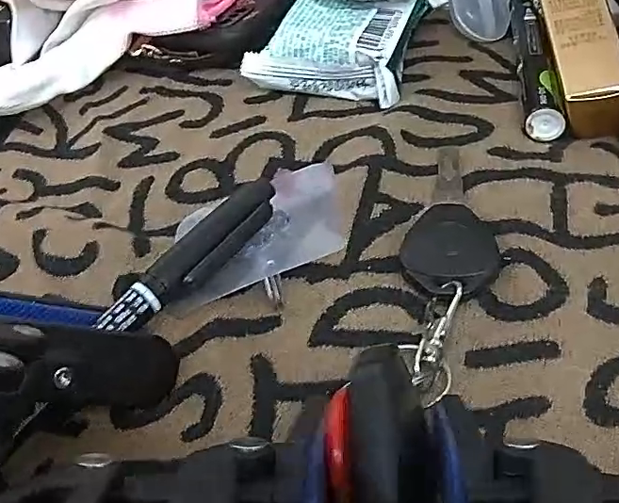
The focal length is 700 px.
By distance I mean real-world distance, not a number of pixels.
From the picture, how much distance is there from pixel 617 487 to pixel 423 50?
24.9cm

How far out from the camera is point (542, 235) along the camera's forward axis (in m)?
0.20

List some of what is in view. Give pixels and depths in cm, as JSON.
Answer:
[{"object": "key fob", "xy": [382, 436], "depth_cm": 11.1}]

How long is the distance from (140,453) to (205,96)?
17.1 cm

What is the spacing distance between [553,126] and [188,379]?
15.6 cm

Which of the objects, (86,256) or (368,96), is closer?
(86,256)

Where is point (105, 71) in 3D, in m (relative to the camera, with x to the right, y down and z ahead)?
(-0.103, -0.089, 0.333)

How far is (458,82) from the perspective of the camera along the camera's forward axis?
0.28 meters

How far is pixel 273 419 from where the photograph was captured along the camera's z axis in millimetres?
171

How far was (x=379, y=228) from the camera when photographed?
21.6 cm

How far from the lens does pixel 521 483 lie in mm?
90

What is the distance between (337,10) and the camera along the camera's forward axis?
0.28 meters

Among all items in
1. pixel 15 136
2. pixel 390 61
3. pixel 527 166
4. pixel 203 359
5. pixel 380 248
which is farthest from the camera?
pixel 15 136

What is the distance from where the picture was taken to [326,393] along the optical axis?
6.85 inches

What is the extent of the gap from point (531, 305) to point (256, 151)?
120 millimetres

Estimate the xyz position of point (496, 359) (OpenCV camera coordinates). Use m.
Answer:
(0.047, 0.028, 0.174)

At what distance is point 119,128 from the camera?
0.927 feet

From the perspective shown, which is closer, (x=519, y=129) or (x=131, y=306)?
(x=131, y=306)
